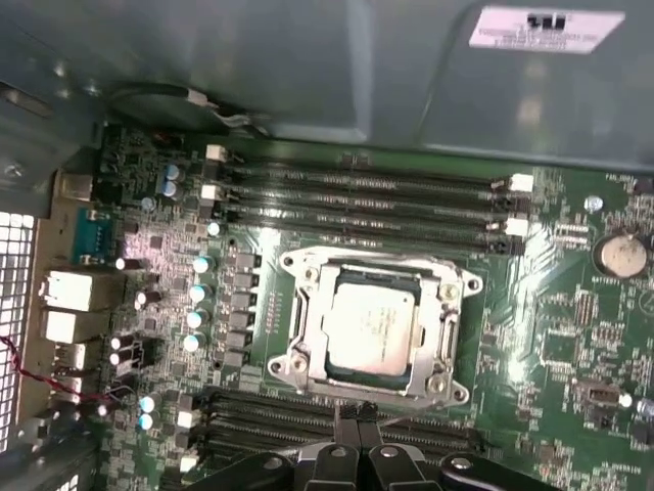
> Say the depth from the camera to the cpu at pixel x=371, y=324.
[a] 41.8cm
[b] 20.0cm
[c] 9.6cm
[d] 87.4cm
[b]
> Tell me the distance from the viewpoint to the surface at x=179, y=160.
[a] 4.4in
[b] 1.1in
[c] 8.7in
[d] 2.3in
[c]
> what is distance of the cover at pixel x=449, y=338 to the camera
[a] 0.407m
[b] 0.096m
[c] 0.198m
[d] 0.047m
[c]
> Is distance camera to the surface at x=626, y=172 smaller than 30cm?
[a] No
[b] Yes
[b]
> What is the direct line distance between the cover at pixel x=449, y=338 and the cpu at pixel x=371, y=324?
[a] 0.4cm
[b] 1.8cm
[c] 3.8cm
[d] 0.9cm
[c]
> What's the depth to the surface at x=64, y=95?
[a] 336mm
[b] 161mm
[b]
